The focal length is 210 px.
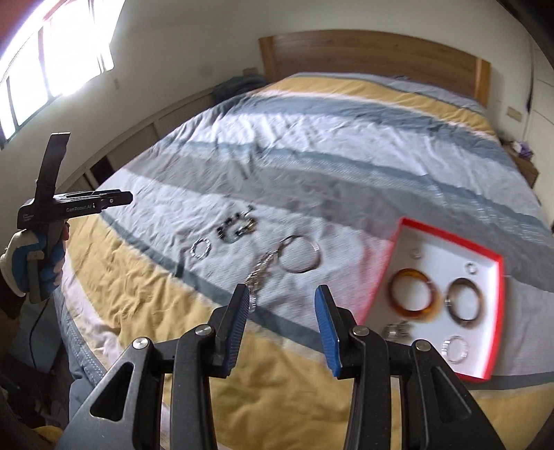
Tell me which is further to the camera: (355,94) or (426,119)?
(355,94)

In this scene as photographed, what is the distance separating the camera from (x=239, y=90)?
1521 mm

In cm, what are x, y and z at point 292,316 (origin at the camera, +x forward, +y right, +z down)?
(27.2, 1.5, 10.8)

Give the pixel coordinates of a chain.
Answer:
(260, 273)

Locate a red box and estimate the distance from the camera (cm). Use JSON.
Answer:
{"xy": [446, 238], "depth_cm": 27.2}

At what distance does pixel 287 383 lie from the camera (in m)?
0.21

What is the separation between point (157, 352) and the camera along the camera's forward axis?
63 millimetres

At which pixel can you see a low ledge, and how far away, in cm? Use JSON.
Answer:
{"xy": [145, 138], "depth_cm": 125.7}

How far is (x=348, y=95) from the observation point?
3.215 ft

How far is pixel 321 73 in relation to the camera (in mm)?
1143

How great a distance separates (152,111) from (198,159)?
3.753 feet

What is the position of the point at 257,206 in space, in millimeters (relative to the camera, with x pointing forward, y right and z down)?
(422, -48, -59)

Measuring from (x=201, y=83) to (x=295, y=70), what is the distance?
0.84 metres

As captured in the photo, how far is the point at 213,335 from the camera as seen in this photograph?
7.4cm

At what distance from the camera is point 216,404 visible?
0.20 meters

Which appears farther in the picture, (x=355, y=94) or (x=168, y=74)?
(x=168, y=74)

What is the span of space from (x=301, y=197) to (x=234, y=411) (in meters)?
0.39

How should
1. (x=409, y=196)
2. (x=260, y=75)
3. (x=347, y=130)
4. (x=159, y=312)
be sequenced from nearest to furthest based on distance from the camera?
(x=159, y=312)
(x=409, y=196)
(x=347, y=130)
(x=260, y=75)

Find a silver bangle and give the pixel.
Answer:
(313, 244)

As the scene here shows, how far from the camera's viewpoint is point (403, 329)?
23.0 cm

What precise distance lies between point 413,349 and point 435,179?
0.53 m

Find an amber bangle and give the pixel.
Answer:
(411,273)

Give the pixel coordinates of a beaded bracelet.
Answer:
(237, 228)
